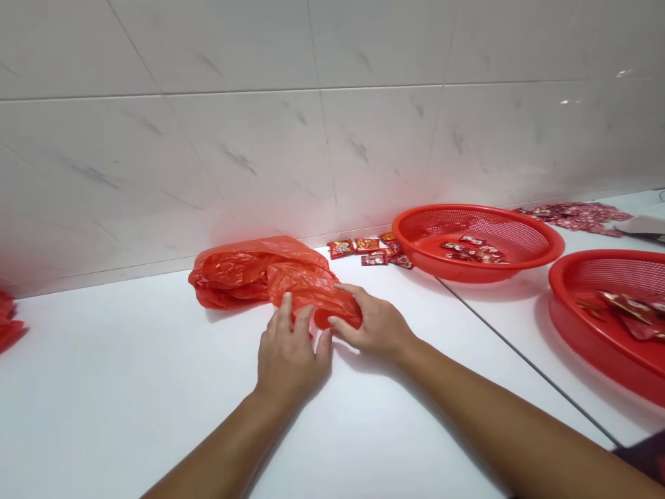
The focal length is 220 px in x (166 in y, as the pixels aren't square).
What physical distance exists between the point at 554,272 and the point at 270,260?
1.838ft

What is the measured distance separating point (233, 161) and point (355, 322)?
0.47 meters

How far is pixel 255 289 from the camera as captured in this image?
0.49 m

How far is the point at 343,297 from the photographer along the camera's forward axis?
35.4 cm

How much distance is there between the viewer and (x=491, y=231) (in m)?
0.63

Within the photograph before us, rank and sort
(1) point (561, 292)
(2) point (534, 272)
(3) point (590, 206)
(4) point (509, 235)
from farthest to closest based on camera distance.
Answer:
(3) point (590, 206), (4) point (509, 235), (2) point (534, 272), (1) point (561, 292)

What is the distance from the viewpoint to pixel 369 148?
0.48m

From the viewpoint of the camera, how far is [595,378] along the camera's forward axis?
278 mm

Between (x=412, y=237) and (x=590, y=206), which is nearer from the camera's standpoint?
(x=412, y=237)

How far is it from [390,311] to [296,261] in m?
0.24

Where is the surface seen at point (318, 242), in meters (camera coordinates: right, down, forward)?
(-0.041, -0.027, 0.662)

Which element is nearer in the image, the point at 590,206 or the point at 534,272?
the point at 534,272

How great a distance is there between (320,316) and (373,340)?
0.15 m

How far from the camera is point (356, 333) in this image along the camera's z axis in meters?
0.29

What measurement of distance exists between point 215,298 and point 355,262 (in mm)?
325

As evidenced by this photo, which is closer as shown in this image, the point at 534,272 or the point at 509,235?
the point at 534,272

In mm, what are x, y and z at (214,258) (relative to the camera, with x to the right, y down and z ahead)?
(-225, 24, 440)

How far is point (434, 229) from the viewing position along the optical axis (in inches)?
26.76

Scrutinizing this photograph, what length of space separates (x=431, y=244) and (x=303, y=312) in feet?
1.42

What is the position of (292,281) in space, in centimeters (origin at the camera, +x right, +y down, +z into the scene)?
(-7.1, 7.7, 40.0)

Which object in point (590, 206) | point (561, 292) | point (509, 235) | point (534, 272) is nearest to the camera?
point (561, 292)

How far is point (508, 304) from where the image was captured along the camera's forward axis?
0.41 meters

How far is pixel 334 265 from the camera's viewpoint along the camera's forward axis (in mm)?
592
